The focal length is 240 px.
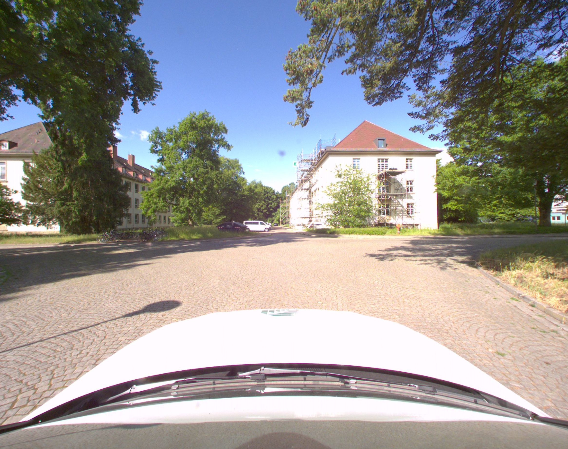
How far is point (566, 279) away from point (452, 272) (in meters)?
2.68

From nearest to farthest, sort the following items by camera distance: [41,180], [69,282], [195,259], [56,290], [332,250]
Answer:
[56,290]
[69,282]
[195,259]
[332,250]
[41,180]

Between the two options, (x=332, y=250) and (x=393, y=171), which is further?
(x=393, y=171)

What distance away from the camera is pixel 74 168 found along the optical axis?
28.6 m

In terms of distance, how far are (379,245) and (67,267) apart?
1590 cm

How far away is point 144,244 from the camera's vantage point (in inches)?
792

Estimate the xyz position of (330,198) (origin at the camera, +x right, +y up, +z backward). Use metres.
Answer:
(6.23, 3.39, -31.80)

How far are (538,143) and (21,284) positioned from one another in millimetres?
13721

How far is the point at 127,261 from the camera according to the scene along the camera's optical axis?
1028cm

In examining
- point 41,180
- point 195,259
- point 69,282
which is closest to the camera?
point 69,282

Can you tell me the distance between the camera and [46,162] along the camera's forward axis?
25.5 m

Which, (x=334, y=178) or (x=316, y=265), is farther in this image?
(x=334, y=178)

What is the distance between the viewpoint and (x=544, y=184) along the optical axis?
80.8 feet

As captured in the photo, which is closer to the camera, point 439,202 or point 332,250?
point 332,250

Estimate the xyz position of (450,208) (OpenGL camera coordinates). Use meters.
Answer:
(30.81, 2.90, -44.54)

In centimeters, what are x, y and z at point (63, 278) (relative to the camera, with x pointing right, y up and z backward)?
(-700, -168, -732)

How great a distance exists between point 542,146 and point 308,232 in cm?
3084

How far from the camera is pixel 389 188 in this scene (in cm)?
3663

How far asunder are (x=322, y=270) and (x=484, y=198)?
26070 mm

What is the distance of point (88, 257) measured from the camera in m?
11.6

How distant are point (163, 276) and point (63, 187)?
31251 millimetres

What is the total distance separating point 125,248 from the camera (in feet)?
52.2

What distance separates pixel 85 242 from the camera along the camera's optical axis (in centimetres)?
2138
